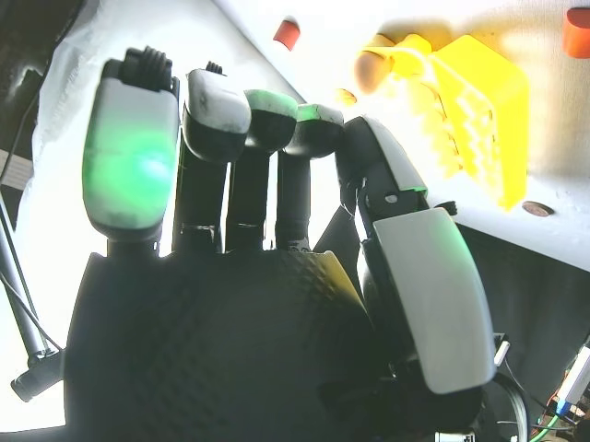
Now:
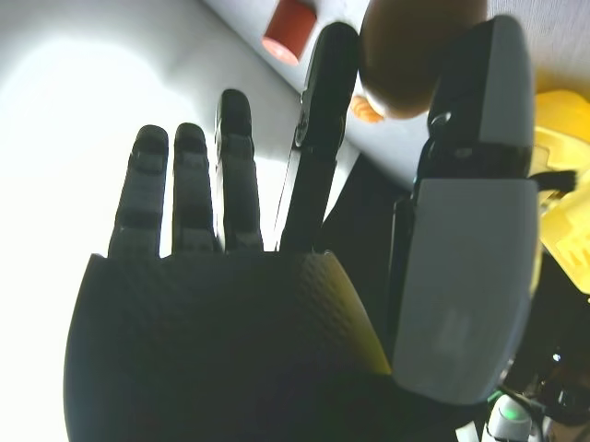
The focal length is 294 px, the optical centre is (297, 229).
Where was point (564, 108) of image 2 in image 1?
[403, 42]
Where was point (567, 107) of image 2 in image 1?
[404, 41]
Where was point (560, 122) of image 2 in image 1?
[399, 45]
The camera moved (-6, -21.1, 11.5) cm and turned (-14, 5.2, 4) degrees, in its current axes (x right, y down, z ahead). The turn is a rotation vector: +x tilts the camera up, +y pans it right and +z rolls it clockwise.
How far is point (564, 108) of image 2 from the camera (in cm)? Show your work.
Match in image 1: (403, 42)
Lens distortion: too large to triangulate
Estimated depth ~ 13.3 cm
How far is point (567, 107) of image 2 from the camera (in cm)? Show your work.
Match in image 1: (404, 41)
Lens distortion: too large to triangulate
Estimated depth ~ 13.3 cm
